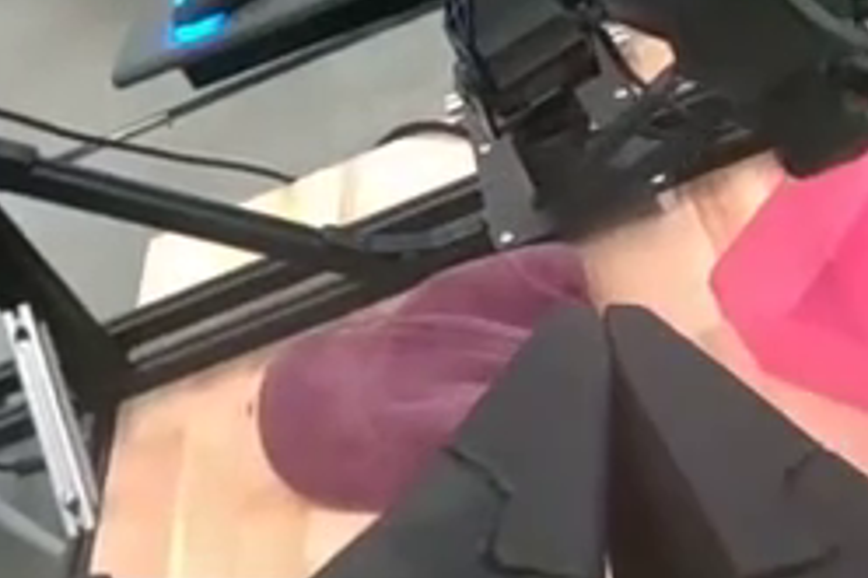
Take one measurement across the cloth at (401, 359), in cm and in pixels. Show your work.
Actual size: about 18.9 cm
Edge pixels: (284, 480), (507, 252)
Apparent size = sqrt((507 - 284)^2 + (480 - 252)^2) = 319 px
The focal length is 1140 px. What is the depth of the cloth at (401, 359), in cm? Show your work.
Depth = focal length * actual size / apparent size = 1140 * 18.9 / 319 = 67.5 cm
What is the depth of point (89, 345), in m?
0.798
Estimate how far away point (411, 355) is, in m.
0.669
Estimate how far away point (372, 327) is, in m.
0.699
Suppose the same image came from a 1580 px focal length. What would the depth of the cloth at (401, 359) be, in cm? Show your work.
Depth = focal length * actual size / apparent size = 1580 * 18.9 / 319 = 93.6 cm
